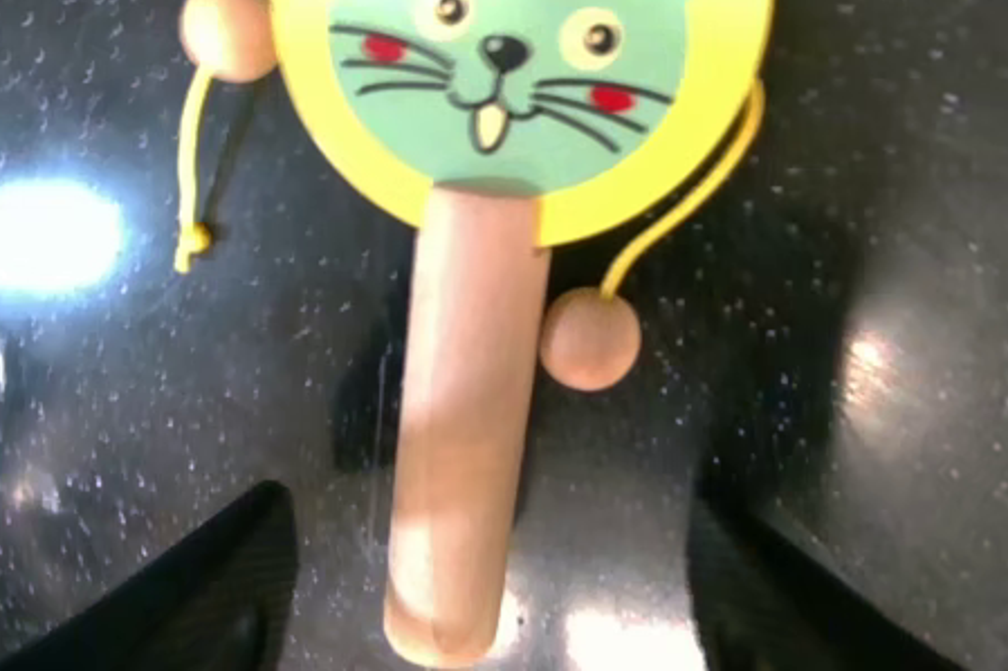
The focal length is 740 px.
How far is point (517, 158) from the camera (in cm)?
7.7
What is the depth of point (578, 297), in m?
0.085
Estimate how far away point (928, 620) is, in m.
0.095
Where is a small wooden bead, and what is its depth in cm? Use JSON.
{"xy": [591, 324], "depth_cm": 8.4}
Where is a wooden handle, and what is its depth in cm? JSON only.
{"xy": [483, 265], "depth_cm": 7.7}
